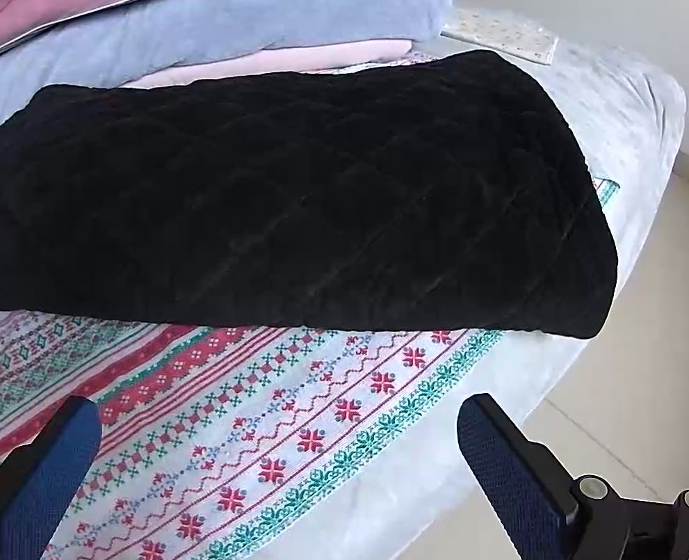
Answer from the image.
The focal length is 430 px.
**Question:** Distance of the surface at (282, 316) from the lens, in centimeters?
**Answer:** 26.4

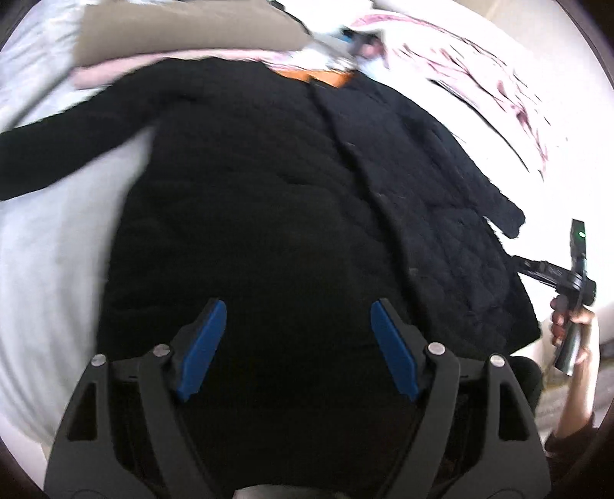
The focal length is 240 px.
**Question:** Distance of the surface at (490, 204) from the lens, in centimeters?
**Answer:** 35.6

